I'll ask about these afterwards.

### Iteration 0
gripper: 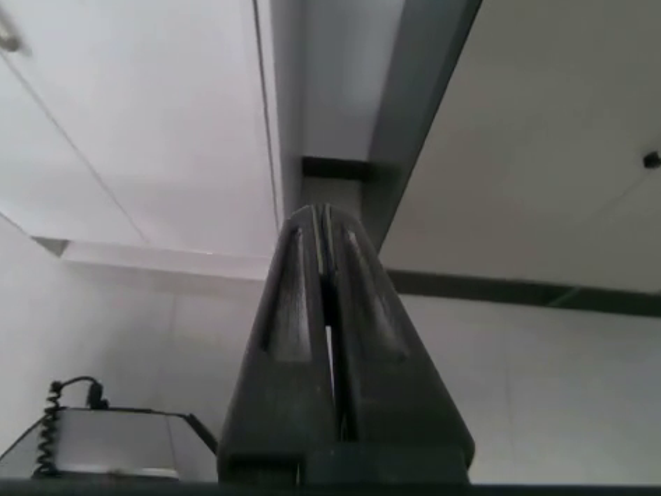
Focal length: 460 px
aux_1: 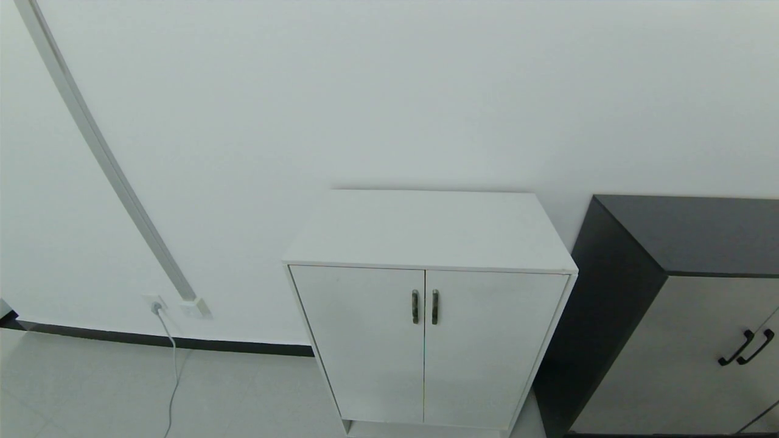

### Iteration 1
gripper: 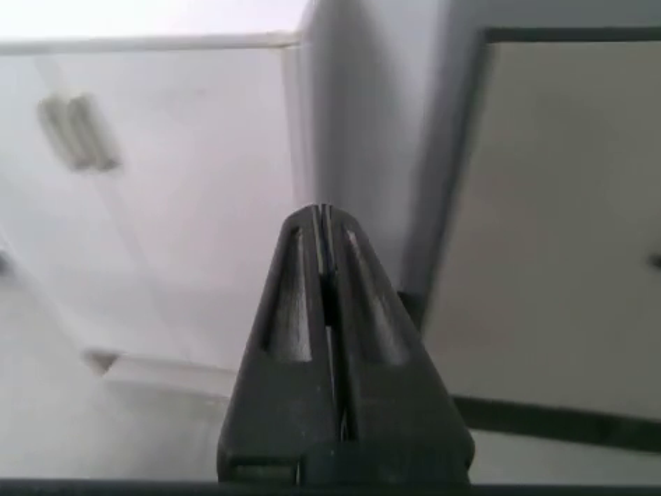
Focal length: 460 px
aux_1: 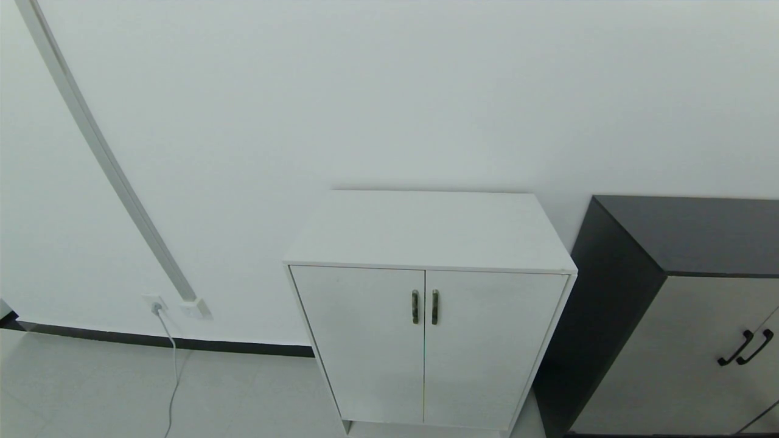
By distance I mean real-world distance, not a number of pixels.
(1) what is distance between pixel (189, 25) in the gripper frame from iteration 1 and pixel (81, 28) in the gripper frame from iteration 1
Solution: 122 mm
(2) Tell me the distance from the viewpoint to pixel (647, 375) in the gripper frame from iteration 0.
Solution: 1125 mm
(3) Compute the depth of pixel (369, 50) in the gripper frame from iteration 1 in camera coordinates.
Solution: 740 mm
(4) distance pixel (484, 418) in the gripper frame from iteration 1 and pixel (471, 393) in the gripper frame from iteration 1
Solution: 61 mm
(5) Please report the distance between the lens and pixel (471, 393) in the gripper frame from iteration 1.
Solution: 1124 mm
